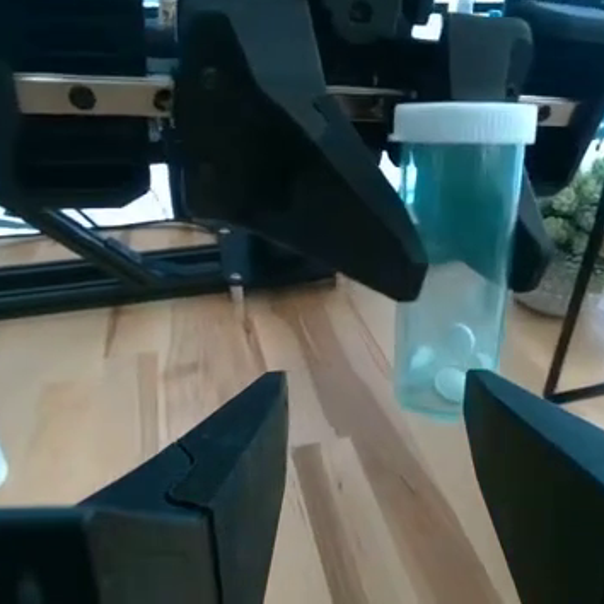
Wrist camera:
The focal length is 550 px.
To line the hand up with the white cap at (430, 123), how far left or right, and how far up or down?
Just 0.7 centimetres right and 5.0 centimetres up.
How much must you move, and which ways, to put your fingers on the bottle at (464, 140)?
That's 1.3 centimetres right, 4.7 centimetres up and 0.7 centimetres forward.
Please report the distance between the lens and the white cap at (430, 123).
Its depth is about 10.0 centimetres.
